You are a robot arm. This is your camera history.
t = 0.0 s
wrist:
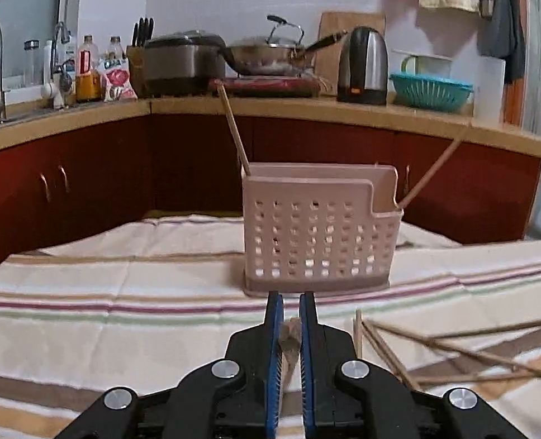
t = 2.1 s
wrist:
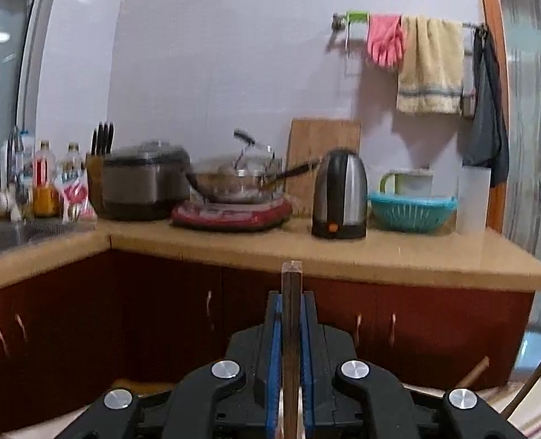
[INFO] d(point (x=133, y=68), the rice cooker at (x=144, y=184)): 81 cm
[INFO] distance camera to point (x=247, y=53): 128 cm
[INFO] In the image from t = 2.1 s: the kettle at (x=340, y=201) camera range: 84 cm
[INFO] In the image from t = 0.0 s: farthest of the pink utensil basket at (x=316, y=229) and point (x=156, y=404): the pink utensil basket at (x=316, y=229)
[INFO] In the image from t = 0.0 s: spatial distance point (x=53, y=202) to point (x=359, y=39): 88 cm
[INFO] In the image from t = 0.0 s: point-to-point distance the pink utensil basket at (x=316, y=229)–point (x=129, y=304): 24 cm
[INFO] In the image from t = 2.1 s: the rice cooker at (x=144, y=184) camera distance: 100 cm
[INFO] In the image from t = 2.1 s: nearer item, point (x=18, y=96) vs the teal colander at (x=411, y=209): the teal colander at (x=411, y=209)
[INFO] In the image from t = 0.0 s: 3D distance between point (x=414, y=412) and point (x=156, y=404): 6 cm
